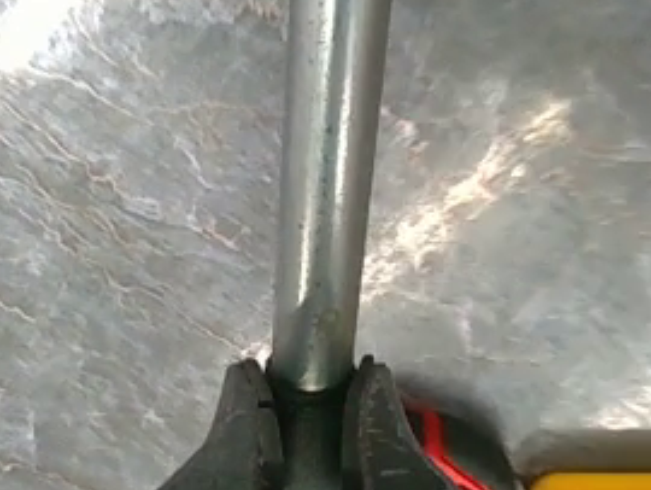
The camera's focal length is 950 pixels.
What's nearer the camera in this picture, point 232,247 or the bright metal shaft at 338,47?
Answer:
bright metal shaft at 338,47
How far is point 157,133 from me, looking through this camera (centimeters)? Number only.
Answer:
19.8
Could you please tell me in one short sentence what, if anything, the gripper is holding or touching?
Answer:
The gripper's dark jaws are closed around the lower end of a tool-like object with a shiny metal rod.
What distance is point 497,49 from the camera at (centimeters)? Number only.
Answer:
18.7
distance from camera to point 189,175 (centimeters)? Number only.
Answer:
20.2
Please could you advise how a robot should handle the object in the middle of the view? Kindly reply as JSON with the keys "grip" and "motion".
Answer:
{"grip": "firm and centred on the dark end, so it doesn't twist or slip", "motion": "slow and steady, keeping the long end clear of nearby surfaces"}
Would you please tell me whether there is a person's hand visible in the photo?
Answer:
No, there isn't one.
